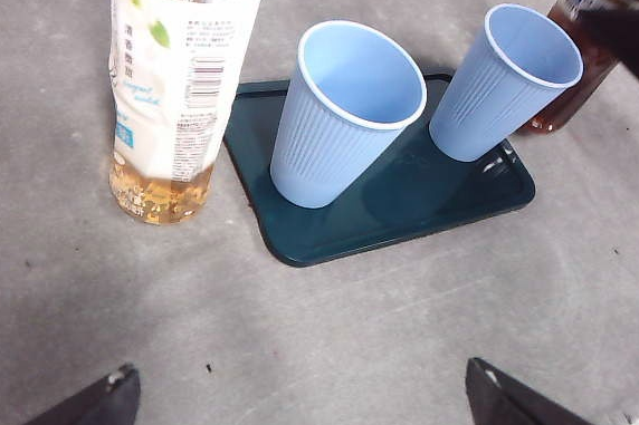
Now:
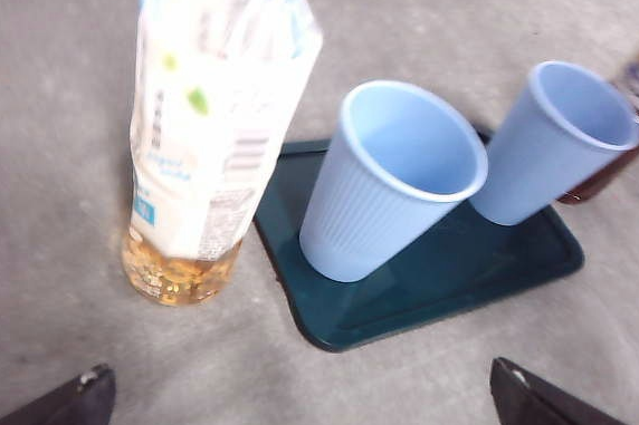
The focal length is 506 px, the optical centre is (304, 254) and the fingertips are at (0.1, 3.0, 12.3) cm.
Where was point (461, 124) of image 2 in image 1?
[407, 60]
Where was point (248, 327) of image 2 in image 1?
[222, 244]
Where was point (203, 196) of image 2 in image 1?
[172, 120]
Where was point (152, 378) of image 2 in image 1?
[139, 282]
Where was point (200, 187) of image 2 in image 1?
[168, 111]
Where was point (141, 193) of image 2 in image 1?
[120, 119]
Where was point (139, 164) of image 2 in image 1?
[116, 92]
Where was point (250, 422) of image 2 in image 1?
[222, 319]
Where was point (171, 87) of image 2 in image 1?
[138, 22]
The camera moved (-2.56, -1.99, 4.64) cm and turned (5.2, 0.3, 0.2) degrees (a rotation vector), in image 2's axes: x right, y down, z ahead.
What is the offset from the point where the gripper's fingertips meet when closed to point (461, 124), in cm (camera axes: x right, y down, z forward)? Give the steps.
In image 1: (407, 60)
Lens distortion: small
With the camera's turn undone = (407, 60) rotated by (-5.2, -0.3, -0.2) degrees = (401, 111)
Parallax in x = 401 - 461 = -60 px
Pixels from centre = 401 - 304 = 97 px
Depth = (focal length * move right - pixels from centre * move ahead) / parallax = (506 * (-2.56) - 97 * 4.64) / (-60) = (-1295.36 - 450.08) / (-60) = -1745.44 / (-60) = 29.1 cm
Right of the camera = (x - centre x) * depth / focal length = (461 - 304) * 29.1 / 506 = 9.0 cm
Down from the camera = (y - centre y) * depth / focal length = (124 - 254) * 29.1 / 506 = -7.5 cm
Offset = (right, down, depth) - fingertips = (9.0, -7.5, 29.1) - (0.1, 3.0, 12.3) = (8.9, -10.5, 16.8) cm
Between the fingers? no
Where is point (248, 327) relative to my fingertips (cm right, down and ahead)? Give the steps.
In image 1: (222, 244)
Lens distortion: small
With the camera's turn undone = (222, 244) rotated by (-5.2, -0.3, -0.2) degrees = (219, 290)
Parallax in y = 290 - 327 = -37 px
Pixels from centre = 290 - 254 = 36 px
Depth = (focal length * move down - pixels from centre * move ahead) / parallax = (506 * (-1.99) - 36 * 4.64) / (-37) = (-1006.94 - 167.04) / (-37) = -1173.98 / (-37) = 31.7 cm
Right of the camera = (x - centre x) * depth / focal length = (248 - 304) * 31.7 / 506 = -3.5 cm
Down from the camera = (y - centre y) * depth / focal length = (327 - 254) * 31.7 / 506 = 4.6 cm
Offset = (right, down, depth) - fingertips = (-3.5, 4.6, 31.7) - (0.1, 3.0, 12.3) = (-3.6, 1.6, 19.4) cm
Between the fingers? no
